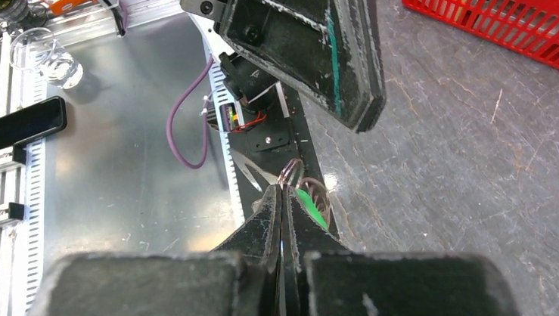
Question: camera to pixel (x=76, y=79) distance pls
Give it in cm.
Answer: Around 65 cm.

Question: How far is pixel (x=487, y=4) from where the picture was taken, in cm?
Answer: The depth is 50 cm.

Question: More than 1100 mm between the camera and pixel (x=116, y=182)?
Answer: no

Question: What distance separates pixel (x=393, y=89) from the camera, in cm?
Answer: 56 cm or so.

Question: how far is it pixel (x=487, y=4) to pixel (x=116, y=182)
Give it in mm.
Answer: About 687 mm, straight-line.

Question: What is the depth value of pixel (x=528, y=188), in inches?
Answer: Pixel (x=528, y=188) sits about 19 in away.

